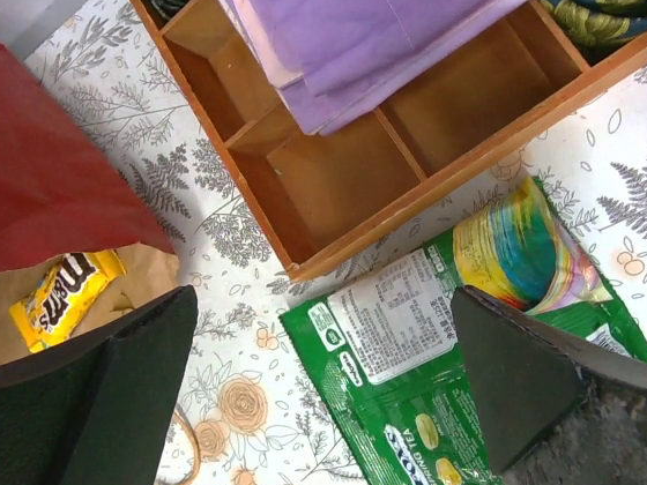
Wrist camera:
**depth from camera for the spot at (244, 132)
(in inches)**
Roughly 10 in

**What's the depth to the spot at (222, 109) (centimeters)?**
Roughly 29 cm

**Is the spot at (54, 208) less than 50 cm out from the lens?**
Yes

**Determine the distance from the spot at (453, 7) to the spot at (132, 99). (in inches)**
Roughly 10 in

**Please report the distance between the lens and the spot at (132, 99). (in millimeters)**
Roughly 342 mm

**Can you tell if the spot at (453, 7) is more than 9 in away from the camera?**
No

